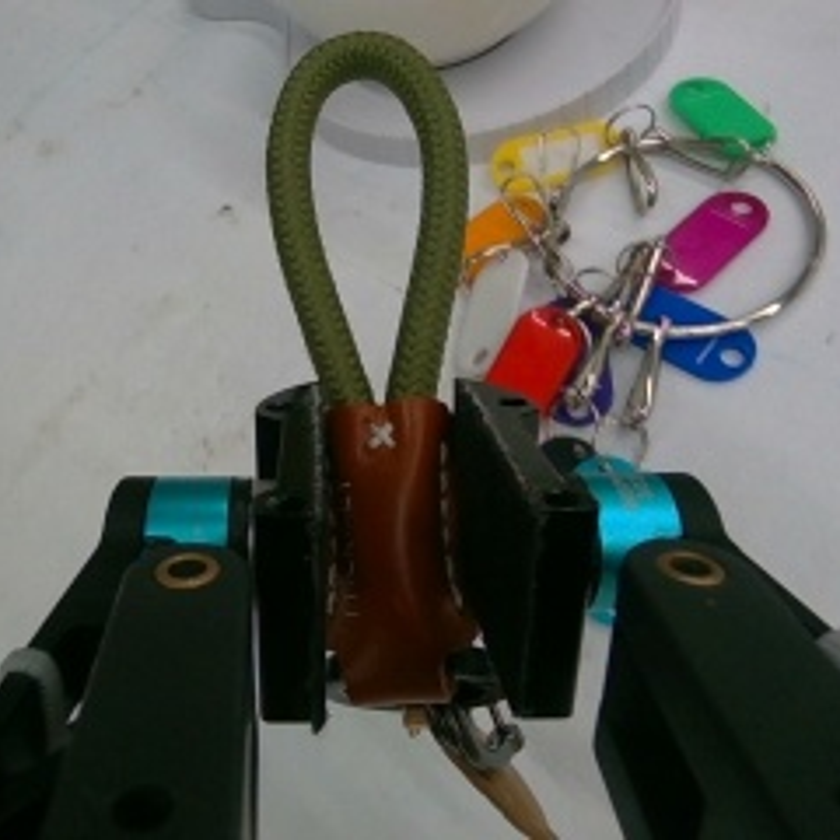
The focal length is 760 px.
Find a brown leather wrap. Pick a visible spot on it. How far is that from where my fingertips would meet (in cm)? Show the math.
Where the fingertips would meet: pixel (371, 463), depth ≈ 11.2 cm
Brown leather wrap: pixel (397, 624), depth ≈ 9.8 cm
Ahead = object depth − fingertip depth = 9.8 − 11.2 = -1.4 cm
Right of the fingertips ≈ 0.2 cm
Down from the fingertips ≈ 2.0 cm
Straight-line distance = √(ahead² + right² + down²) = √((-1.4)² + 0.2² + 2.0²) = 2.4 cm
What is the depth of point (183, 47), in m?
0.400
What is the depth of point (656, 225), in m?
0.260
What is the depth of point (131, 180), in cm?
35.7
